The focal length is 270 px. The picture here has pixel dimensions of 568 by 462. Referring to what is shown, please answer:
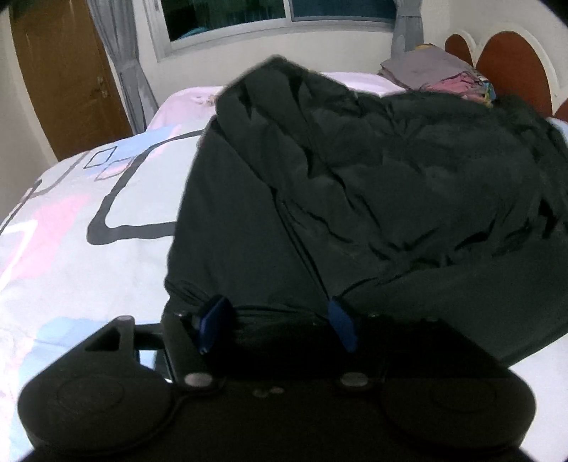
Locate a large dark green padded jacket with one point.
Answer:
[373,185]

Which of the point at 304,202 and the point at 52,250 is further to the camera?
the point at 52,250

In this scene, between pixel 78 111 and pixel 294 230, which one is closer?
pixel 294 230

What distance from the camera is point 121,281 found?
0.215m

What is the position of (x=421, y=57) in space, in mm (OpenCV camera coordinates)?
(862, -1121, 1133)

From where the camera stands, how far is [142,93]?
1.345m

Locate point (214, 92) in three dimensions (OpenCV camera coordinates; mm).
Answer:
(-255, -598, 913)

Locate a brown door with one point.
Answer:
[64,78]

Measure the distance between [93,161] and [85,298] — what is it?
0.376 m

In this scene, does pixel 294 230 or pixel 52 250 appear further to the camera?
pixel 52 250

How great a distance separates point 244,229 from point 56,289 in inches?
9.22

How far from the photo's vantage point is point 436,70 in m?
1.020

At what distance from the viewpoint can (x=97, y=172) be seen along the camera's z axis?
0.386 meters

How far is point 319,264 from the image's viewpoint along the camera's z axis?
15.7 cm

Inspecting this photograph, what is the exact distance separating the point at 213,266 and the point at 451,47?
2.140 meters

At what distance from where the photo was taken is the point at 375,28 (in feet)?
4.198

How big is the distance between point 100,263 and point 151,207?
92 mm

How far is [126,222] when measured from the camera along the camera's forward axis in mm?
277

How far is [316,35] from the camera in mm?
1323

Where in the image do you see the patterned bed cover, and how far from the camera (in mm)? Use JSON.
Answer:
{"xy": [88, 231], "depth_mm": 271}
